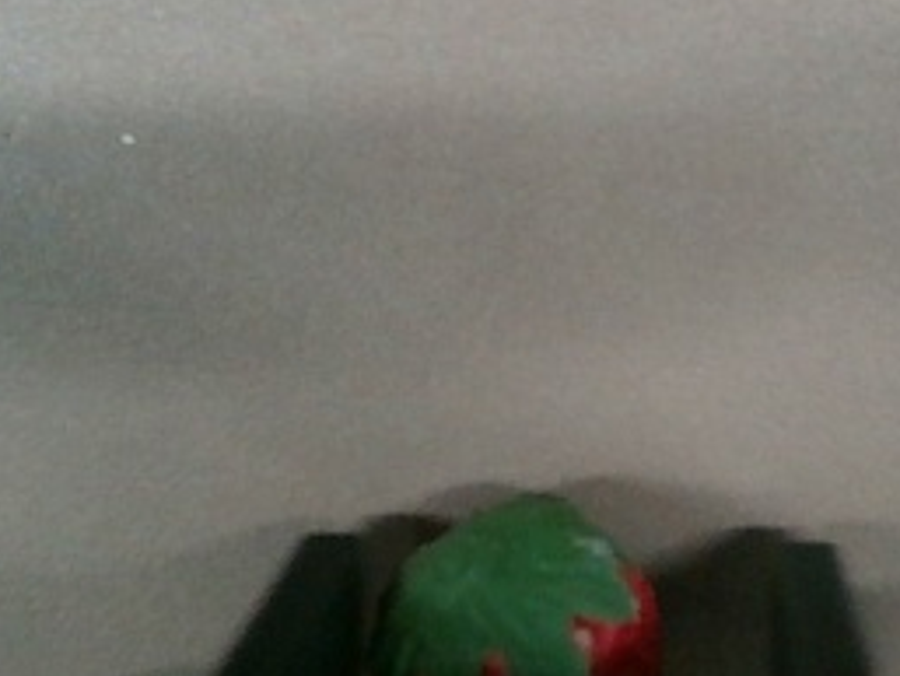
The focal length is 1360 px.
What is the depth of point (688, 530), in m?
0.156
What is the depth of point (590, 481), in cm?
15.6
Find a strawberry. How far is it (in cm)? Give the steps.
Pixel: (520, 639)
Edges: (372, 651), (660, 651)
Span in the image = 660 - 372 = 288 px
True span ~ 2.9 cm
Depth = focal length * true span / span in the image = 1360 * 2.9 / 288 = 13.7 cm
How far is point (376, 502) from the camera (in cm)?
15.6
